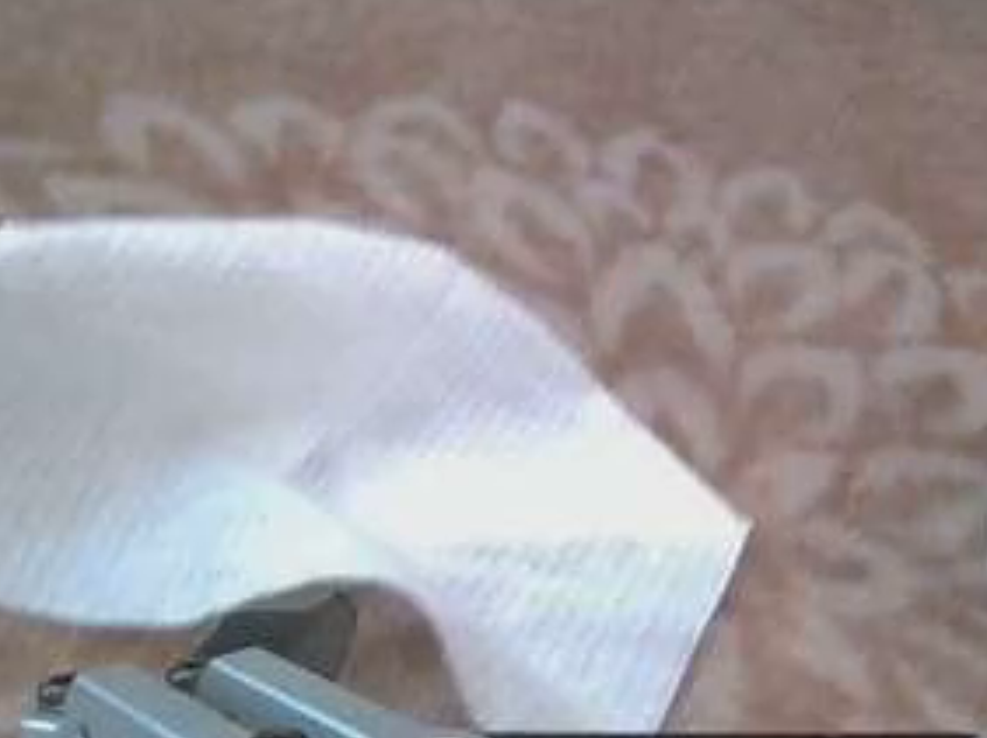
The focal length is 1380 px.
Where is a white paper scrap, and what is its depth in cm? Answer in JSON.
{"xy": [218, 414], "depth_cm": 29.6}
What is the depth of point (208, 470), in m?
0.291
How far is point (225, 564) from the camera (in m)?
0.274
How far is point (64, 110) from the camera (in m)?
0.410
